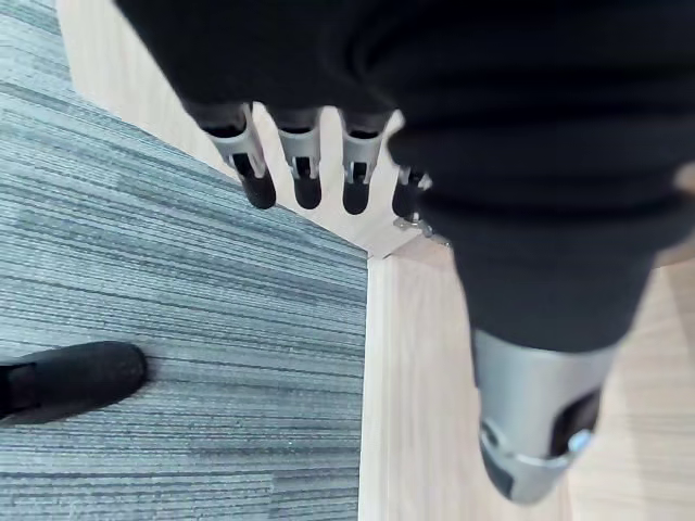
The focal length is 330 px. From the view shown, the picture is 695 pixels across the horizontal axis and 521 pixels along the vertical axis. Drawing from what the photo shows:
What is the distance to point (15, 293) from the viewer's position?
0.327 m

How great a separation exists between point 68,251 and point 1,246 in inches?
2.21

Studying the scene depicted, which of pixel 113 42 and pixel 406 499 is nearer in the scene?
pixel 113 42

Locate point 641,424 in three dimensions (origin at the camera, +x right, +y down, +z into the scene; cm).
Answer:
(38.8, 21.2, 44.1)

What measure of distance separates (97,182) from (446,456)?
1.819 feet

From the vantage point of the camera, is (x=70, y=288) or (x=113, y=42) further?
(x=70, y=288)

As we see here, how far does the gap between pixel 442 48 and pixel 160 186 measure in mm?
477

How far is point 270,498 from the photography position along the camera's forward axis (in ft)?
1.249

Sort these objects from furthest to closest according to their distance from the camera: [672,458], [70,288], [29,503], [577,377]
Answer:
[672,458] → [70,288] → [29,503] → [577,377]

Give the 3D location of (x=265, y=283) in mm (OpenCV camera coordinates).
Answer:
(-126, 20, 456)

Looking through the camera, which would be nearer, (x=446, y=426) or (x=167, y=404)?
(x=167, y=404)

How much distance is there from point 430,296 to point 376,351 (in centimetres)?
11.6

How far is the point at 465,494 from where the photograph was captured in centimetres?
42.1

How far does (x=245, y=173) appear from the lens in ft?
0.463

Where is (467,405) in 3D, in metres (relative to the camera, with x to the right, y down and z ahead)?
(0.159, 0.194, 0.466)

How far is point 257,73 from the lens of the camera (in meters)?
0.062

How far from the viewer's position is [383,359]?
45.1cm

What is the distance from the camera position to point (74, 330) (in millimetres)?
342

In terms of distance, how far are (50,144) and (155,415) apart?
337 mm

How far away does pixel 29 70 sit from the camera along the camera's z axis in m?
0.397

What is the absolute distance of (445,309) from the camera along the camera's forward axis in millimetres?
503

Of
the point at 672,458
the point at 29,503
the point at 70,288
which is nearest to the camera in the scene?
the point at 29,503
